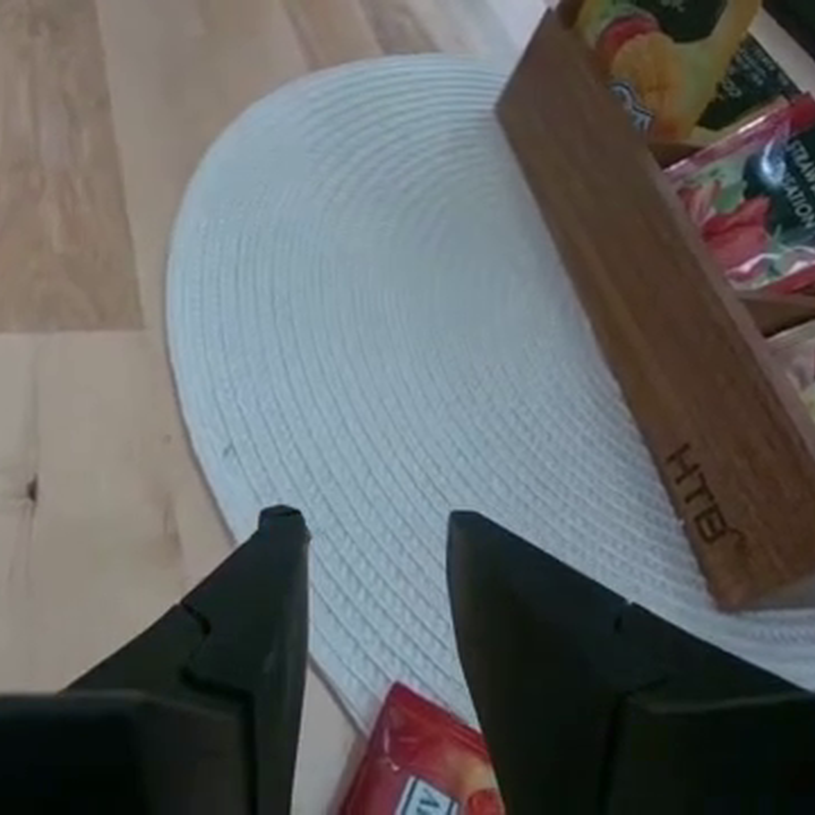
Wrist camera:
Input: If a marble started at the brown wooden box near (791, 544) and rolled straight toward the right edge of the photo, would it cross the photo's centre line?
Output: no
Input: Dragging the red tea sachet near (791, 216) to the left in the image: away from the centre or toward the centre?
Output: toward the centre
